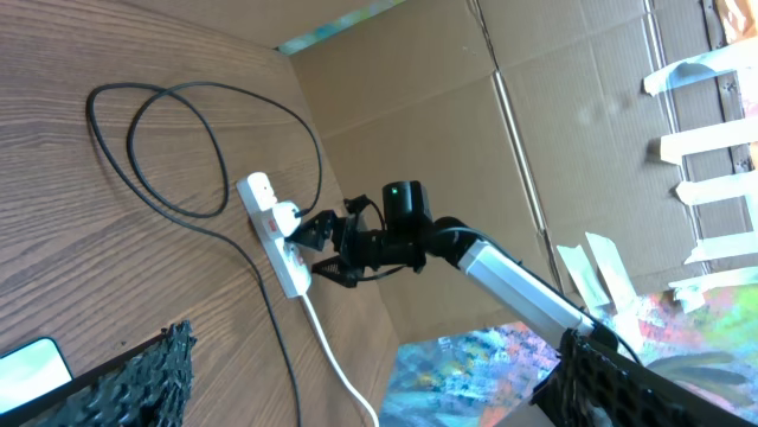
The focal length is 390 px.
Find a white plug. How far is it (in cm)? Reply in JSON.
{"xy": [275, 221], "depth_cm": 56.4}
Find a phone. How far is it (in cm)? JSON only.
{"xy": [36, 373], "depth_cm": 27.9}
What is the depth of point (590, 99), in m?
0.815
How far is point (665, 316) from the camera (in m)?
0.910
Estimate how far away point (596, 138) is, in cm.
83.2
